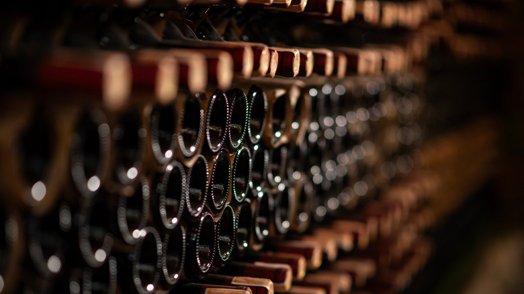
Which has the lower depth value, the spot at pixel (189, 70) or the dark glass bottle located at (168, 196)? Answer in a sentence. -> Of the two, the spot at pixel (189, 70) and the dark glass bottle located at (168, 196), the one nearest the camera is the spot at pixel (189, 70).
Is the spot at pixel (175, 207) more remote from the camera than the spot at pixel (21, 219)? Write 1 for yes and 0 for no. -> 1
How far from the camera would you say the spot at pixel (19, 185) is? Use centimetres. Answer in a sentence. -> The spot at pixel (19, 185) appears at a camera distance of 73.1 cm.
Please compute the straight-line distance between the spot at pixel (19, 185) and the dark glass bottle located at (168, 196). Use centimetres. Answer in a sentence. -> The distance from the spot at pixel (19, 185) to the dark glass bottle located at (168, 196) is 26.5 cm.
